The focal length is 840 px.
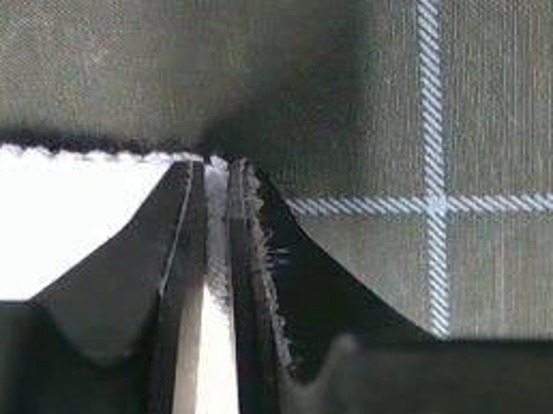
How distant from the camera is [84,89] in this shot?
0.494 feet

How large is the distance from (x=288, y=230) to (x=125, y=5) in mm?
57

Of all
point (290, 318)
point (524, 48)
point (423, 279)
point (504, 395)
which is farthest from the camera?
point (423, 279)

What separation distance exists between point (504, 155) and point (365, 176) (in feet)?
0.078

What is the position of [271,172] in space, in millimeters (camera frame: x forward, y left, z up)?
(152, 1, 6)

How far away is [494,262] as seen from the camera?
6.05 inches

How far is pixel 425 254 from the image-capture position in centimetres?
15.5

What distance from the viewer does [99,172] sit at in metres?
0.156

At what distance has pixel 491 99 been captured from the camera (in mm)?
140

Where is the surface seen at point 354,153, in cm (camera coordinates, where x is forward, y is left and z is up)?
(14.8, -1.4, 1.0)

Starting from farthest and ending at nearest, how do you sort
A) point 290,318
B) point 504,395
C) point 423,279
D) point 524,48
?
point 423,279 → point 524,48 → point 290,318 → point 504,395

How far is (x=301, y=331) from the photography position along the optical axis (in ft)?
0.257

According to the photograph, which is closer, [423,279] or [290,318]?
[290,318]

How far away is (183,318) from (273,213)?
0.063ft

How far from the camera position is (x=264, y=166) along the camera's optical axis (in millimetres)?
152

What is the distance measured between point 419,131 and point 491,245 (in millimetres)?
25

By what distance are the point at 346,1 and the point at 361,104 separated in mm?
18

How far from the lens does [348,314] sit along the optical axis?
8.5 centimetres

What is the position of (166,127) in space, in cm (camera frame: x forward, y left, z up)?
(15.2, 2.0, 1.5)

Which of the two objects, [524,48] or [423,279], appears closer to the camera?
[524,48]

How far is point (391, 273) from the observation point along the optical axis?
158mm

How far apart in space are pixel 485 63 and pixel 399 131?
18 mm
